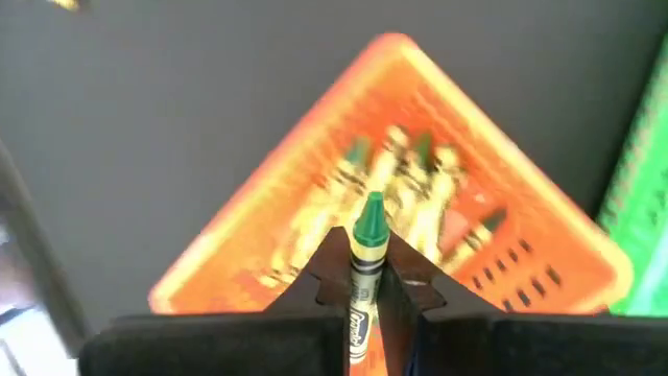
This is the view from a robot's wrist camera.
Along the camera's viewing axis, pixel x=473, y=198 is 16.7 centimeters out.
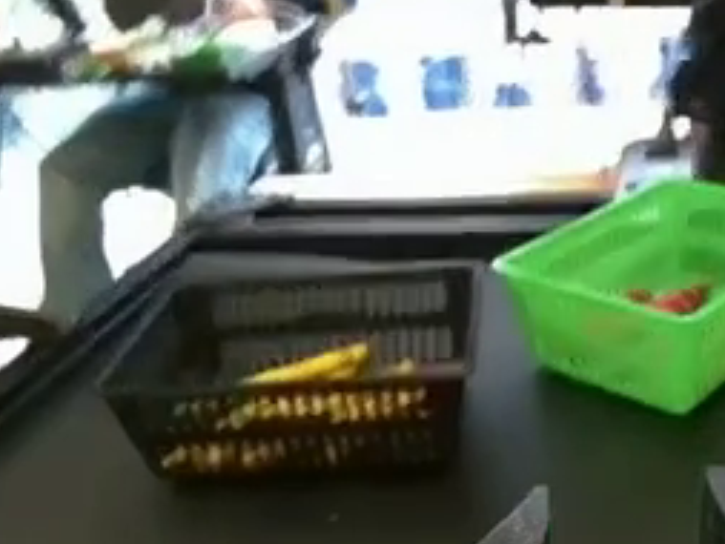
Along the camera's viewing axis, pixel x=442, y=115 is 321.7 centimeters out.
